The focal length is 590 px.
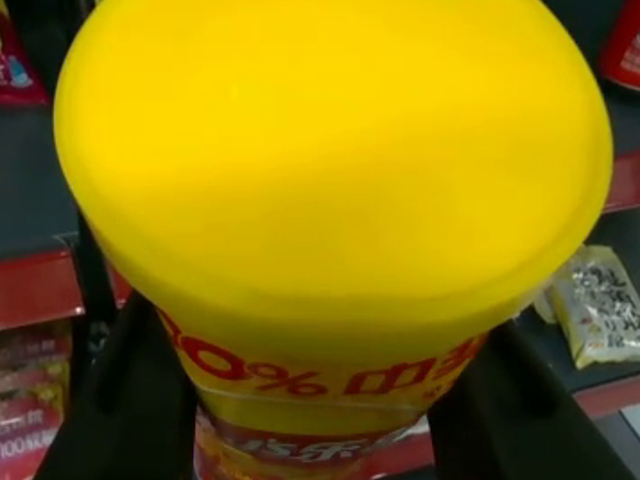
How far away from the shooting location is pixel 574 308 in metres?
0.826

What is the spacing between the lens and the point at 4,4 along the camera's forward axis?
43.3 centimetres

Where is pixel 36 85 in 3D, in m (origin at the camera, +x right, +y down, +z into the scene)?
(-0.206, -0.113, 0.407)

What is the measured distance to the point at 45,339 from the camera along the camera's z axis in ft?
2.333

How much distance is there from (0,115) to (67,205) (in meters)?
0.120

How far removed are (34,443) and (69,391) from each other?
72 millimetres

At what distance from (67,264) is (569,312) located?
70.3cm

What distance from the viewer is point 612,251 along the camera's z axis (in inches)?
35.68

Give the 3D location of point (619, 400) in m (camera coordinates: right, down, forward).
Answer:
(0.396, 0.215, 0.806)

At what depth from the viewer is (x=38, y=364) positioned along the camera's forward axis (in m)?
0.677

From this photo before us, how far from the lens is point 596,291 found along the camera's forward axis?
859 millimetres

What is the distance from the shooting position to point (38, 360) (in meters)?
0.684

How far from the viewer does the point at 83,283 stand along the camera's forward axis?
319 millimetres
